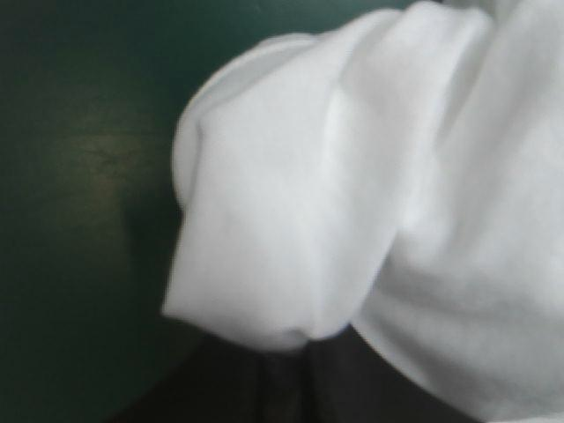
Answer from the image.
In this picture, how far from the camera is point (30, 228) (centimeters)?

It's 12.3 cm away.

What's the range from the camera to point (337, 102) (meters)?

I'd estimate 0.113 m.

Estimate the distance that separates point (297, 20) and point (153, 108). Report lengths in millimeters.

42 mm or so.

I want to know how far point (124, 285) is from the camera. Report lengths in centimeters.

About 12.8 cm.

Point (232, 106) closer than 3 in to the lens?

Nope

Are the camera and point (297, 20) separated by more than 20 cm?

Nope

